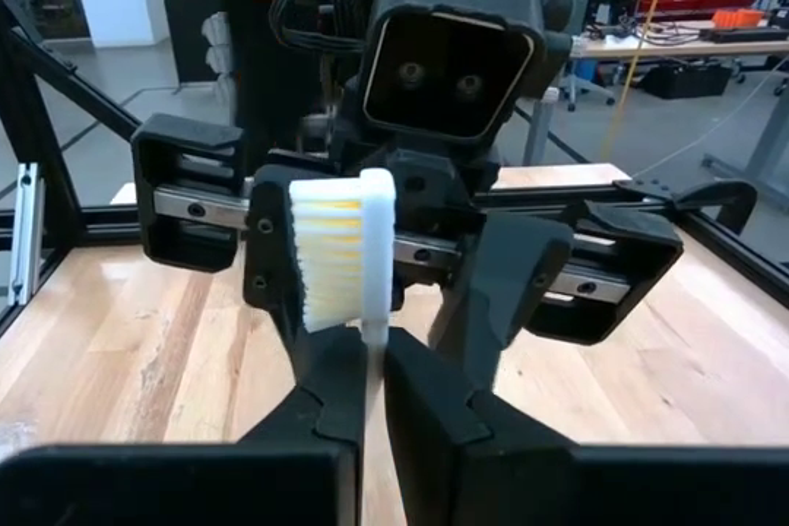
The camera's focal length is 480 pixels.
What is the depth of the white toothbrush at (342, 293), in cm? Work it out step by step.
True size ≈ 1.9 cm
Opposite edges: (305, 297), (391, 288)
Size in the image = √((391 − 305)² + (297 − 288)²) = 86 px
Depth = focal length × true size ÷ size in the image = 480 × 1.9 ÷ 86 = 10.6 cm
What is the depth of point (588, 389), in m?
0.358
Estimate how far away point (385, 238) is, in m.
0.093
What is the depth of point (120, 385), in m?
0.380
